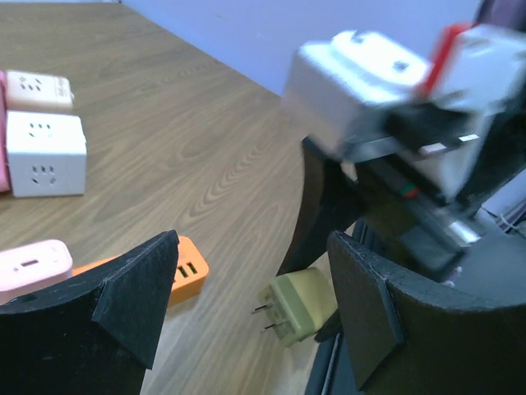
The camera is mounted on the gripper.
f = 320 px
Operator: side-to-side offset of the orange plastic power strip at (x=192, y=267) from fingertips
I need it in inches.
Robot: left 2.3 inches
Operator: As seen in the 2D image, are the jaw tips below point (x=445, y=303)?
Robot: no
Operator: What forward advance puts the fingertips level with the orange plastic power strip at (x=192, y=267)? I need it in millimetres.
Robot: around 54 millimetres
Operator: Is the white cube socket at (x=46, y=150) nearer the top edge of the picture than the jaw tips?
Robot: yes
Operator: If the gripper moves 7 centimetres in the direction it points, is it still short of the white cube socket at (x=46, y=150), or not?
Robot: yes
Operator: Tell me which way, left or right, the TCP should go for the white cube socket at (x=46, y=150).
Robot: left
